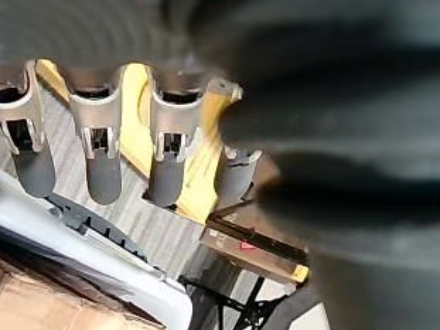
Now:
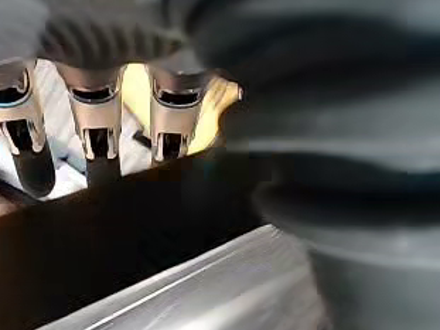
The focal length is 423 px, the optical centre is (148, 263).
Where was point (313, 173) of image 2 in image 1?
on the gripper
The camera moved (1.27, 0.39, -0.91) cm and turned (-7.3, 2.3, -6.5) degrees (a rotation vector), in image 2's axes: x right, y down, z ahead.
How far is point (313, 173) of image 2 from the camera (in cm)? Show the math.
Same point in image 1: it moves with the camera, so can't triangulate
Estimated depth ~ 6.0 cm
